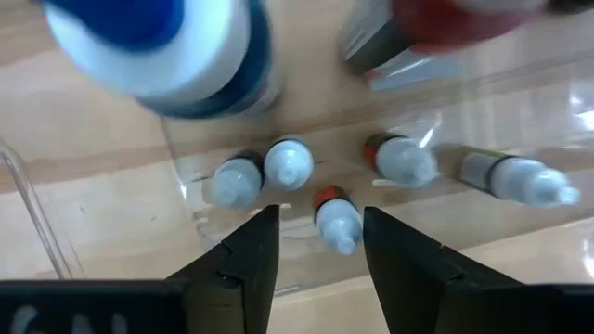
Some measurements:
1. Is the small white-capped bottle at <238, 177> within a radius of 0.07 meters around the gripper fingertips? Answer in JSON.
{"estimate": true}
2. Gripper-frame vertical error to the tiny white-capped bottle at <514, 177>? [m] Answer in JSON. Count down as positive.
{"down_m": -0.016}
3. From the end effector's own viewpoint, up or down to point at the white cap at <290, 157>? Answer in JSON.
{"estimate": "up"}
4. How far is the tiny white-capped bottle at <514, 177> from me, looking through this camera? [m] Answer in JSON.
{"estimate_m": 0.107}
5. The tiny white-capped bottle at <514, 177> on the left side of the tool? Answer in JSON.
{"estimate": false}
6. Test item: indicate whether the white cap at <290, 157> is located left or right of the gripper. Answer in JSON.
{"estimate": "left"}
